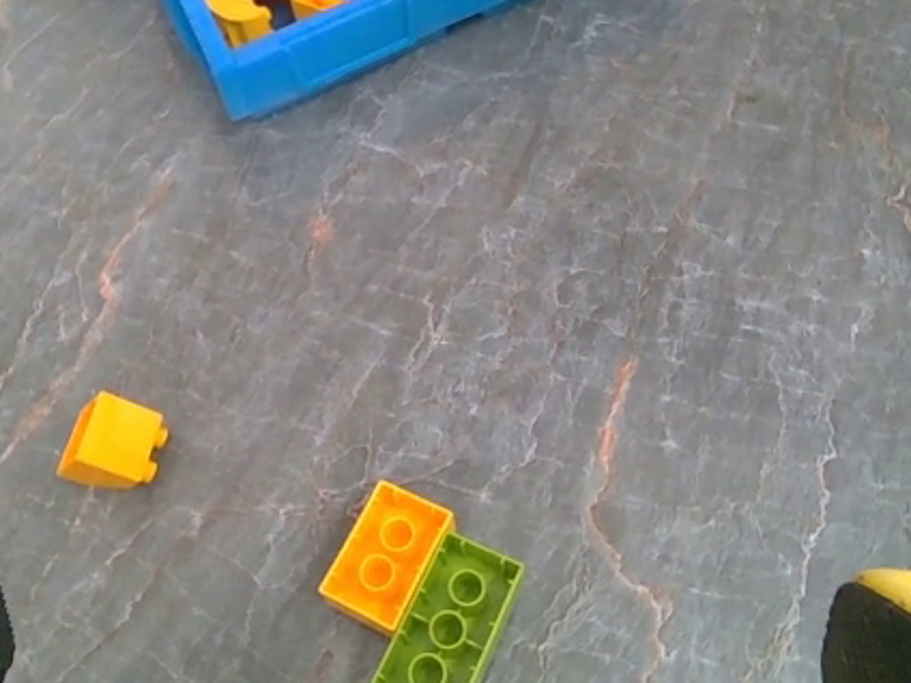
If the photo were a map with north at the top, would the small orange cube at pixel (112, 441) be north of the green lego at pixel (445, 632)?
Yes
In a mirror-image copy of this photo, is the small orange cube at pixel (112, 441) to the left or right of the orange lego at pixel (387, 555)?
Right
If you stood opposite the camera facing the lens, which side is the small orange cube at pixel (112, 441) on, left or right?
Right
A scanner reads this picture one horizontal line at a time, beginning with the top line. Which of the orange lego at pixel (387, 555) or the small orange cube at pixel (112, 441) does it reach first?
The small orange cube
